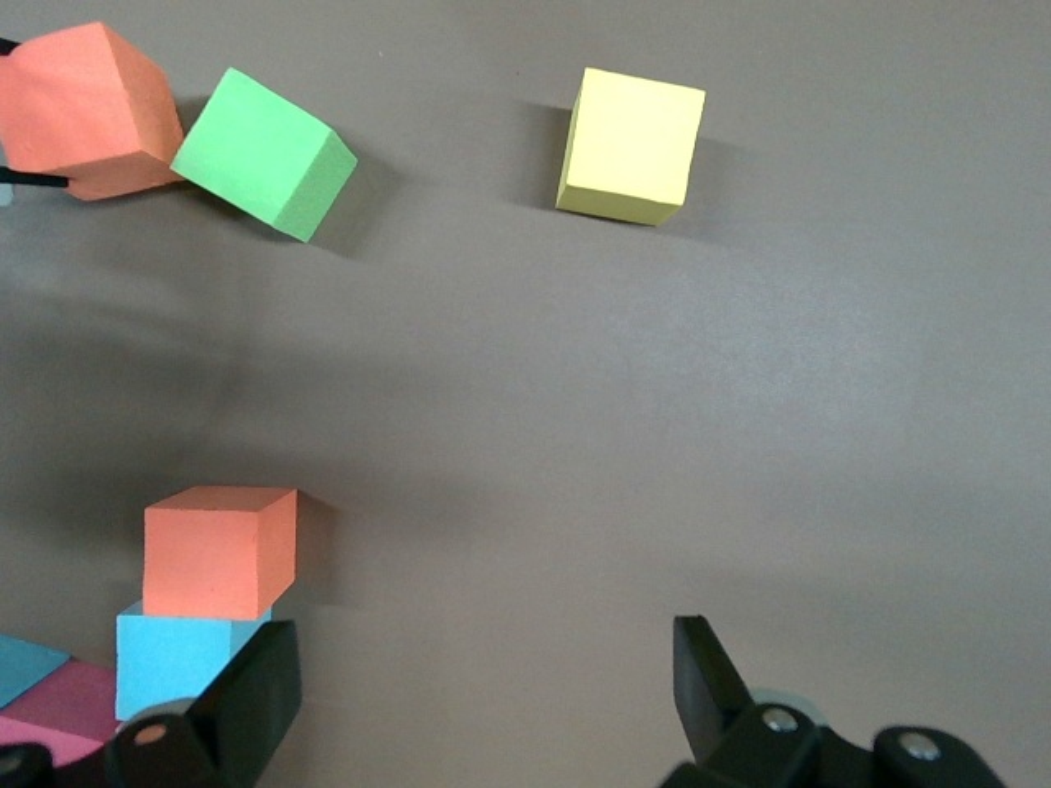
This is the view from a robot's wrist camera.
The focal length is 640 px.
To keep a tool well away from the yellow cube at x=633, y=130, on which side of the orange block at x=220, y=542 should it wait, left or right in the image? Left.
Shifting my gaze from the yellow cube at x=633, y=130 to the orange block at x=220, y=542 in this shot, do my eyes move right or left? Left.
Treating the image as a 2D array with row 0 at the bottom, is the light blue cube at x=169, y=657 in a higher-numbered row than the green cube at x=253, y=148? No.
